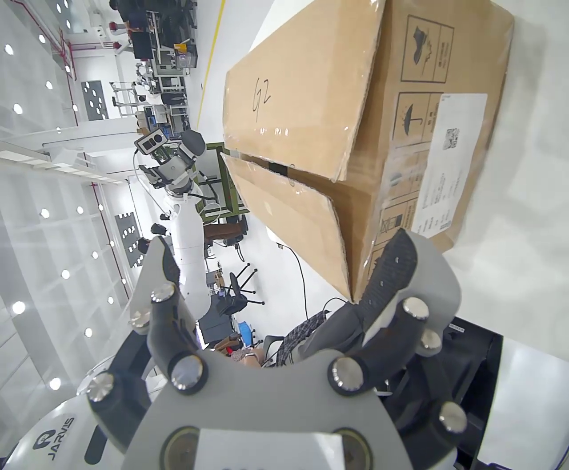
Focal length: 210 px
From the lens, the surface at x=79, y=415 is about 31.4 cm away.
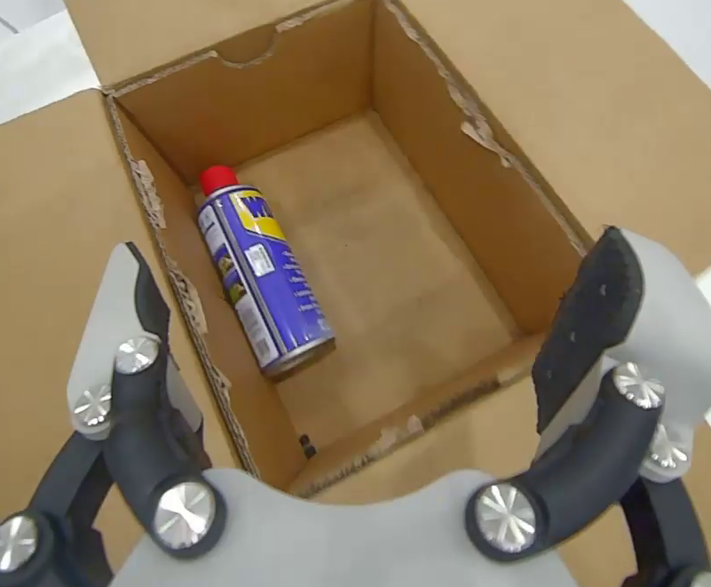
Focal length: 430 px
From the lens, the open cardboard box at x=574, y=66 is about 25.7 cm away.
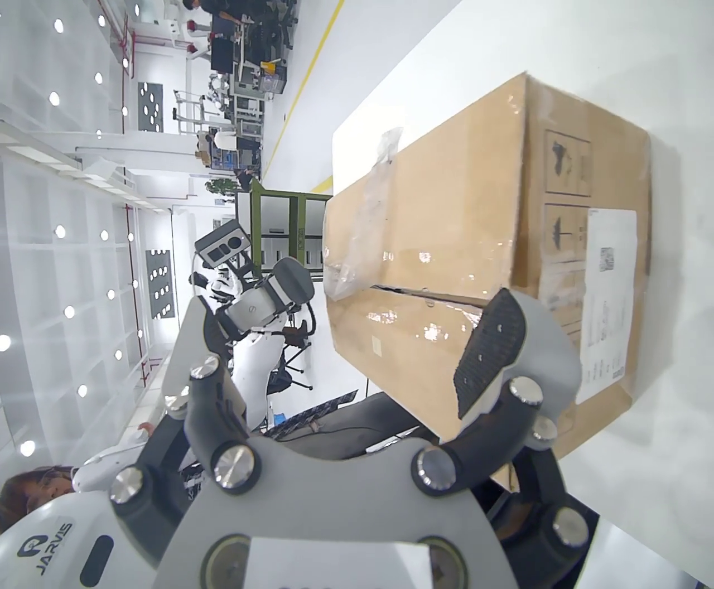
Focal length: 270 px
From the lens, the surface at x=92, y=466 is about 46.2 cm away.
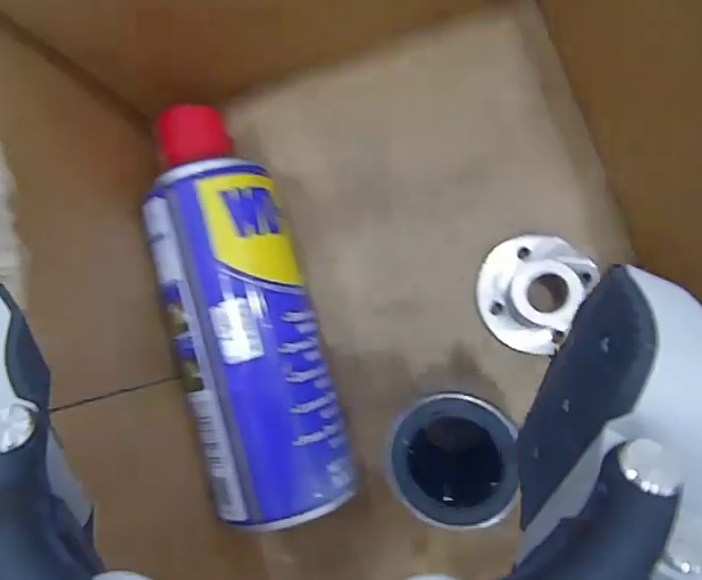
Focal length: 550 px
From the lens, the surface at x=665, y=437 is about 7.7 cm away.
